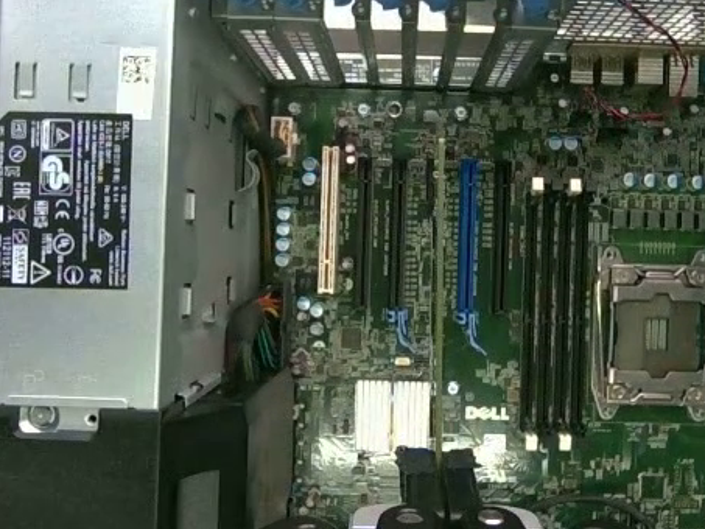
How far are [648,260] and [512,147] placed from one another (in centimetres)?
10.6

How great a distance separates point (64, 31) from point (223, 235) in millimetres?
112

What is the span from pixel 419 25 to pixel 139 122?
0.125m

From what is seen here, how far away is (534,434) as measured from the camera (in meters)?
0.352

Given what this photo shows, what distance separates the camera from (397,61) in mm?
314

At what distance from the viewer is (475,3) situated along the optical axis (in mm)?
253

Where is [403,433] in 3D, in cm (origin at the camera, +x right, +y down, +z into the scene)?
(3.0, 9.8, 36.0)

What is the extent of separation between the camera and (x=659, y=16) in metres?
0.276

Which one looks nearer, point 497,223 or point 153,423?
point 153,423

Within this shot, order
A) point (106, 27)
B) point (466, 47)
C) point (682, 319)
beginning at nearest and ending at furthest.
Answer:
point (106, 27), point (466, 47), point (682, 319)

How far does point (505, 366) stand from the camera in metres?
0.362

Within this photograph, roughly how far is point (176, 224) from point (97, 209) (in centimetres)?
2.8

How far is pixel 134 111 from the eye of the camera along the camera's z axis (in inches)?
8.99

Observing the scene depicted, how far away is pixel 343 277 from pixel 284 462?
10.8 centimetres

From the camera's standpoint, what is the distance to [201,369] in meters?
0.276

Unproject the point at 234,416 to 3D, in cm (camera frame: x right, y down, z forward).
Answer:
(-4.7, 6.1, 25.4)

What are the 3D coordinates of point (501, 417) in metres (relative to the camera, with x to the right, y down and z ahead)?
(0.089, 0.091, 0.363)

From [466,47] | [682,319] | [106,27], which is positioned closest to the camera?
[106,27]

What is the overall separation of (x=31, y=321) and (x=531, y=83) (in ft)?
0.941

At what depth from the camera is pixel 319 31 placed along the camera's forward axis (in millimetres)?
274

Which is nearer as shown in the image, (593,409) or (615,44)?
(615,44)

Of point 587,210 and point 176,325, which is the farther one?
point 587,210

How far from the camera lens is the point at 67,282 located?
231mm
